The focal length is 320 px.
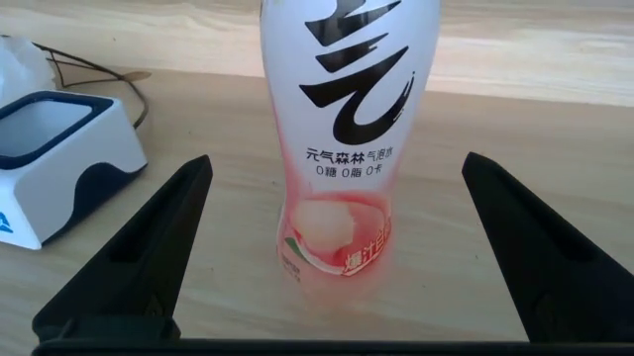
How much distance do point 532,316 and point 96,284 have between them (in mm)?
104

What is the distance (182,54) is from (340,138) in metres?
0.490

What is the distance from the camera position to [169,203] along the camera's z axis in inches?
3.62

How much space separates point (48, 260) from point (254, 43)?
37.1 cm

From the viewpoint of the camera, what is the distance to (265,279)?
0.207 metres

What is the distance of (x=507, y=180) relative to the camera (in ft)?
0.326

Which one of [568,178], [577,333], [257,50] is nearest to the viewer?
[577,333]

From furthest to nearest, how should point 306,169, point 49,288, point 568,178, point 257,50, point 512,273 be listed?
point 257,50 → point 568,178 → point 49,288 → point 306,169 → point 512,273

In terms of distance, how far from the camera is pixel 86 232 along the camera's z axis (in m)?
0.241

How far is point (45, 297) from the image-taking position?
7.90 inches

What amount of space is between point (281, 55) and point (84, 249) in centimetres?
21.1

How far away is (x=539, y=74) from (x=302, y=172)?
16.02 inches

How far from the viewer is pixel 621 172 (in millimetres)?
293

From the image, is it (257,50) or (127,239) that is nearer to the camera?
(127,239)

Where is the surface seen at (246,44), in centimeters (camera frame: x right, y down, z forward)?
(-9.8, -20.2, 47.8)

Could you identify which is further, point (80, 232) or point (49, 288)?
point (80, 232)

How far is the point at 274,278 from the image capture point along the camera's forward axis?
0.682ft

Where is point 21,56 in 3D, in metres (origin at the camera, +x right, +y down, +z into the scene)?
(-0.333, -0.143, 0.375)

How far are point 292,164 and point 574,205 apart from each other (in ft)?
0.830

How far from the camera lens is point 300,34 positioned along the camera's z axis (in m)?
0.100

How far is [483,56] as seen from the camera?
1.315 feet

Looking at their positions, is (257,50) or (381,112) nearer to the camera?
(381,112)

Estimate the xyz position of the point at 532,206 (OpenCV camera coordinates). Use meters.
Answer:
(0.060, 0.007, 0.089)
